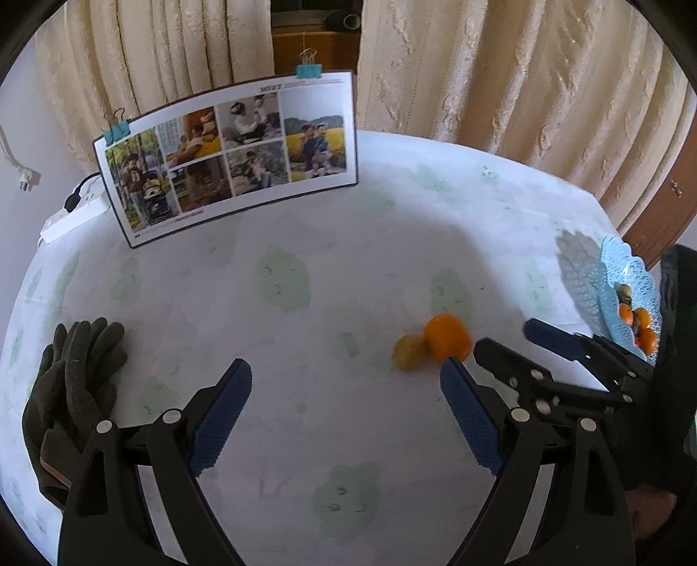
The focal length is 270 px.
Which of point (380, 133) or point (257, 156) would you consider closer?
point (257, 156)

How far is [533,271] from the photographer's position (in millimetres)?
261

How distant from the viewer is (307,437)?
0.548 feet

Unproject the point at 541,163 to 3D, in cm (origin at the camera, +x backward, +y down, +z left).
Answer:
(-51.8, -33.3, -52.7)

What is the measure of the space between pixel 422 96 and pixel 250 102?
0.42m

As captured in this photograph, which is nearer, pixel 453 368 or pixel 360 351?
pixel 453 368

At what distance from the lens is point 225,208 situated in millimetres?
270

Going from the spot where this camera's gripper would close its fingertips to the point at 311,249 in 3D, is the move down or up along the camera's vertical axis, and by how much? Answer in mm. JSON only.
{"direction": "up", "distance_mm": 71}

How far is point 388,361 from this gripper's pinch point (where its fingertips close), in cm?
8.1

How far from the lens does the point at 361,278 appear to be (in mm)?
240

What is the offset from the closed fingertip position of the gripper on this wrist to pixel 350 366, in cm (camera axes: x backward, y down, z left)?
(-6.7, 2.5, -0.4)

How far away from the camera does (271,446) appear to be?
161 mm

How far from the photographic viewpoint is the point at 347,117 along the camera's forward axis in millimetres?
253

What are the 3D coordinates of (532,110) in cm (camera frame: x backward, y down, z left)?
(-44.0, -45.0, -47.6)

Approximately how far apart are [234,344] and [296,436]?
0.09 meters

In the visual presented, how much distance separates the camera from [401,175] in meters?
0.33

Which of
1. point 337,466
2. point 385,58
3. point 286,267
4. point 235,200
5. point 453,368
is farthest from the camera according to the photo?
point 385,58

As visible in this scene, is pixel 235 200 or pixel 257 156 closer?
pixel 257 156

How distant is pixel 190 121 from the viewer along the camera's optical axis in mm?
195

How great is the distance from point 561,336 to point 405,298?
0.14 meters

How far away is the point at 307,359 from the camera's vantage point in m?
0.20

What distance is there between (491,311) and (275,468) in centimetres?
22.9

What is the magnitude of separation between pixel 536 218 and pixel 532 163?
1.235 ft

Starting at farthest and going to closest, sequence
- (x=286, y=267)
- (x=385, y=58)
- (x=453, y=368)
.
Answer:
(x=385, y=58) > (x=286, y=267) > (x=453, y=368)

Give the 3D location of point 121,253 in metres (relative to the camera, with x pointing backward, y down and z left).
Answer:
(-0.241, -0.042, 0.274)

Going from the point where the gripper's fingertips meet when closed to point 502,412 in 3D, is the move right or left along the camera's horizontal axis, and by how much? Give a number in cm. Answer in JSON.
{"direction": "right", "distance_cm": 5.2}

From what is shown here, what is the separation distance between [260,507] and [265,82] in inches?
14.31
